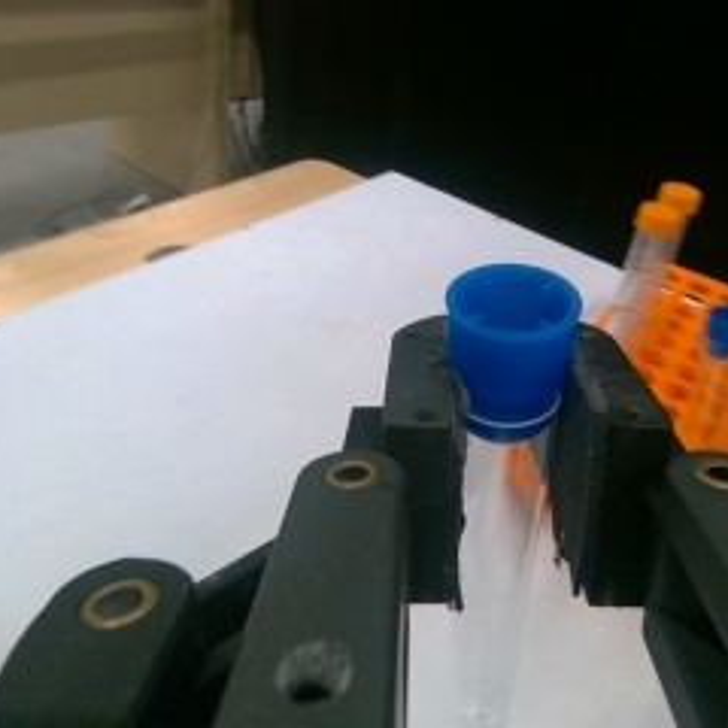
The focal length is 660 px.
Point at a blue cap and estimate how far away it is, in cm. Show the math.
Location: (511, 344)
Edges: (514, 265), (514, 441)
Size in pixels = 441 − 265 = 176 px
Real size ≈ 2.6 cm
Depth = focal length × real size / size in pixels = 660 × 2.6 / 176 = 9.8 cm
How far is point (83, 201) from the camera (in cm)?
186.4
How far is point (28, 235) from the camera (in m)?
1.69
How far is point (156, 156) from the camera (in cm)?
199.9
